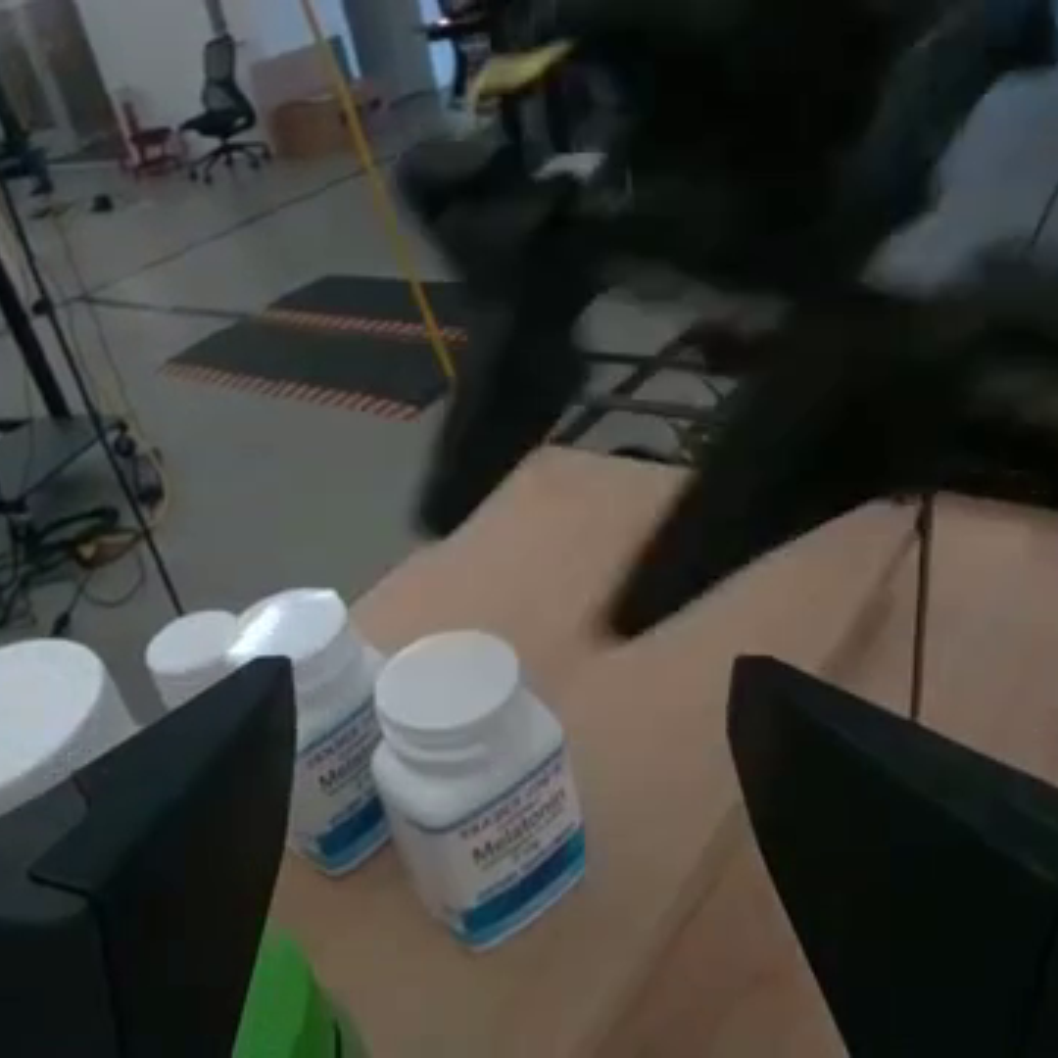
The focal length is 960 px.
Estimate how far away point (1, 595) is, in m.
2.607
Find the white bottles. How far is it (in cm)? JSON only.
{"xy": [480, 780], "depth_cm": 24.7}
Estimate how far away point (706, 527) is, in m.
0.191
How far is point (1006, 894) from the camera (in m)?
0.062
